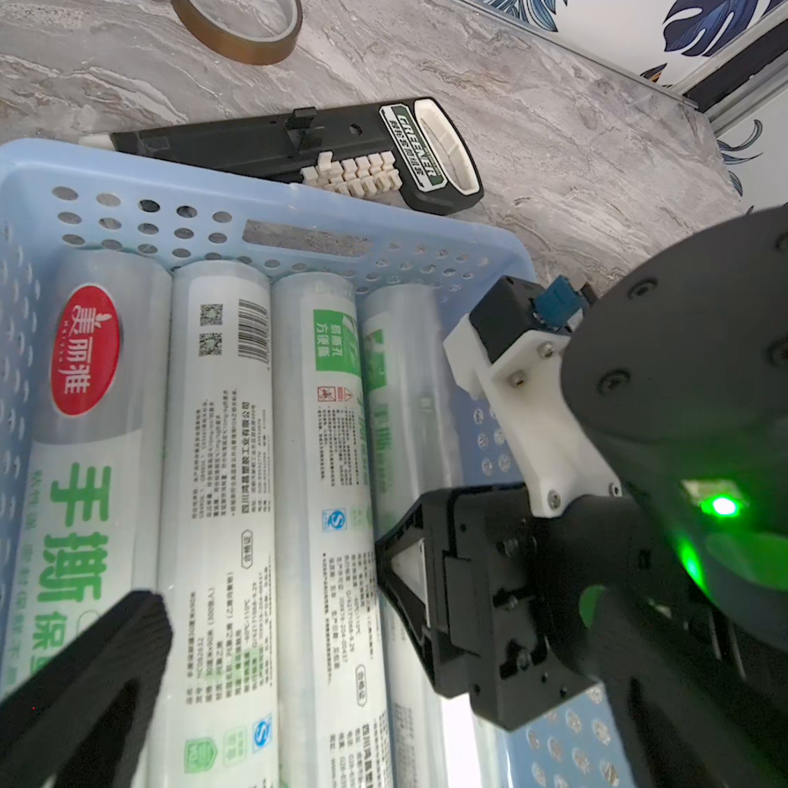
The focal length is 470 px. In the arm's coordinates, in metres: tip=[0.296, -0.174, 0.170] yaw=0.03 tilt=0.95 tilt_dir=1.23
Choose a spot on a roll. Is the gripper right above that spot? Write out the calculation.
Roll: pixel (334, 699)
Where the gripper would land: (251, 595)
Offset right in the picture ≈ 0.039 m
Offset up in the picture ≈ -0.039 m
Picture right, in the arm's axes = (cos(yaw), sin(yaw)) = (cos(0.03), sin(0.03)) = (1.000, 0.030)
Picture up, in the arm's axes = (-sin(yaw), cos(yaw)) = (-0.030, 1.000)
Move = offset right * picture right + offset up * picture up = 0.039 * (1.000, 0.030) + (-0.039) * (-0.030, 1.000) = (0.040, -0.038) m
Target = tip + move = (0.296, -0.174) + (0.040, -0.038) = (0.336, -0.212) m
Distance to move = sqrt(0.040^2 + (-0.038)^2) = 0.055 m
Lined up (within 0.02 m)? 0.055 >= 0.02, so no
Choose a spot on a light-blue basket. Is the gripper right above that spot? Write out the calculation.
Light-blue basket: pixel (60, 197)
Where the gripper would land: (251, 595)
Offset right in the picture ≈ -0.096 m
Offset up in the picture ≈ 0.137 m
Picture right, in the arm's axes = (cos(yaw), sin(yaw)) = (cos(0.03), sin(0.03)) = (1.000, 0.030)
Picture up, in the arm's axes = (-sin(yaw), cos(yaw)) = (-0.030, 1.000)
Move = offset right * picture right + offset up * picture up = -0.096 * (1.000, 0.030) + 0.137 * (-0.030, 1.000) = (-0.100, 0.134) m
Target = tip + move = (0.296, -0.174) + (-0.100, 0.134) = (0.196, -0.040) m
Distance to move = sqrt((-0.100)^2 + 0.134^2) = 0.167 m
Lined up (within 0.02 m)? 0.167 >= 0.02, so no
